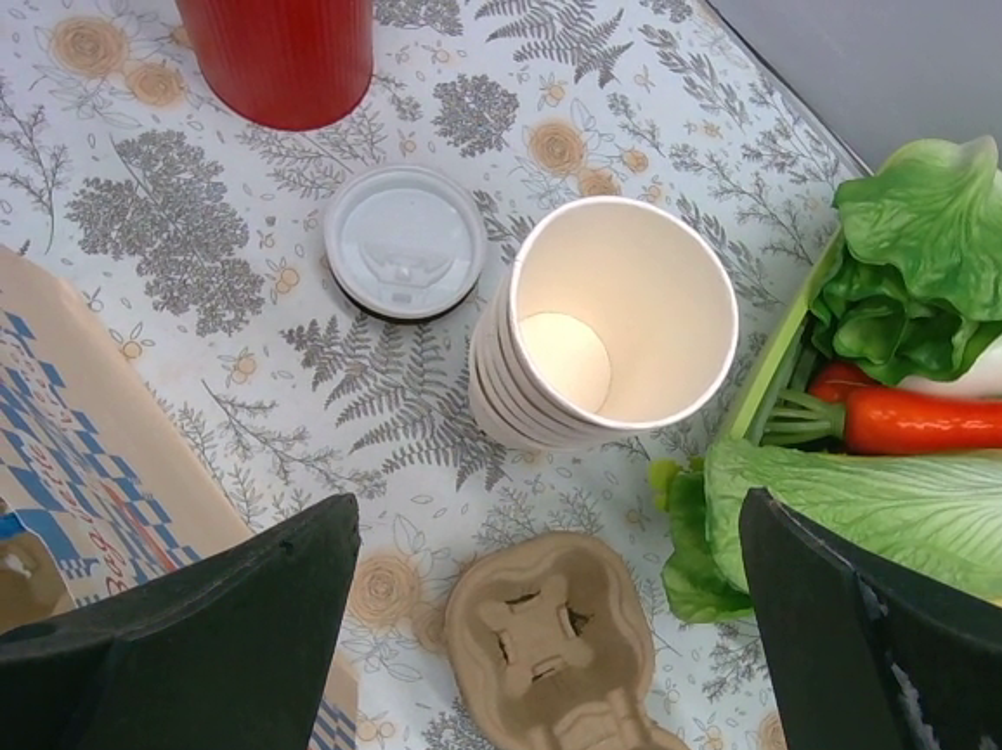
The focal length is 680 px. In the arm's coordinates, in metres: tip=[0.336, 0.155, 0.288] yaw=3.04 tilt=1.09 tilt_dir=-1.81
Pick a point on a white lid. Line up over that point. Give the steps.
White lid: pixel (403, 226)
Spot straight below the gripper: (436, 542)
Offset right in the image ≈ -0.030 m
Offset up in the image ≈ 0.183 m
Image right, in the arm's axes = (cos(yaw), sin(yaw)) = (cos(3.04), sin(3.04)) = (-0.995, 0.101)
Image up, in the arm's axes = (-sin(yaw), cos(yaw)) = (-0.101, -0.995)
Move = offset right × image right + offset up × image up = -0.030 × (-0.995, 0.101) + 0.183 × (-0.101, -0.995) = (0.011, -0.185) m
Target = tip + move = (0.336, 0.155) + (0.011, -0.185) = (0.347, -0.030) m
Distance to move = √(0.011² + (-0.185)²) = 0.185 m
Lined up before the move (within 0.02 m)? 0.185 ≥ 0.02, so no
